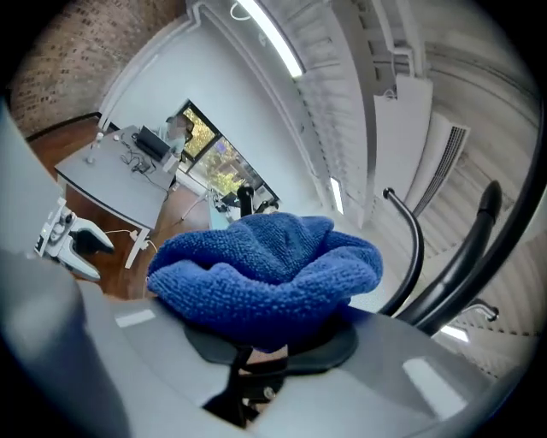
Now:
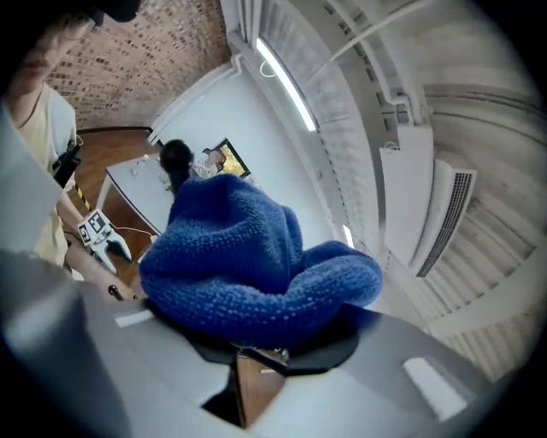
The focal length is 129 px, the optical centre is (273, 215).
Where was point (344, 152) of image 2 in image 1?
[326, 102]
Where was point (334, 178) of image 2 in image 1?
[314, 131]
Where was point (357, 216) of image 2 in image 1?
[339, 169]
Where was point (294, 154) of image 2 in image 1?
[269, 107]
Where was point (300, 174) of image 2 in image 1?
[277, 129]
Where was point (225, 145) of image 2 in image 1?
[188, 109]
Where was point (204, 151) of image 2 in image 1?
[167, 121]
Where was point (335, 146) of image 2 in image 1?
[315, 96]
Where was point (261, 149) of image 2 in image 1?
[232, 105]
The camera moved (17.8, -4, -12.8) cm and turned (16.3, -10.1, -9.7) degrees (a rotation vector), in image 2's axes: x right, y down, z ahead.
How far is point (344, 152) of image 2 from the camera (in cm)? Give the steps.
Same point in image 1: (326, 102)
Lens distortion: too large to triangulate
Estimated depth ≈ 192.3 cm
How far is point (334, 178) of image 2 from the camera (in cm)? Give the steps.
Same point in image 1: (314, 131)
Lens distortion: too large to triangulate
Estimated depth ≈ 284.1 cm
